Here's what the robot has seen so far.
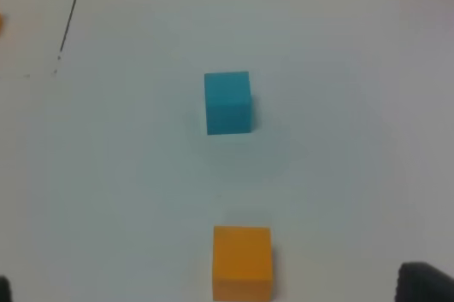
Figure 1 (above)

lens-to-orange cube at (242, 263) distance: 13.7 inches
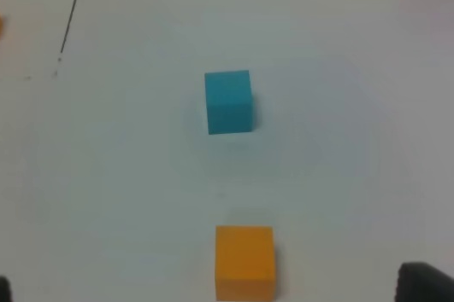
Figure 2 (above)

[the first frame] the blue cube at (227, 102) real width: 1.6 inches
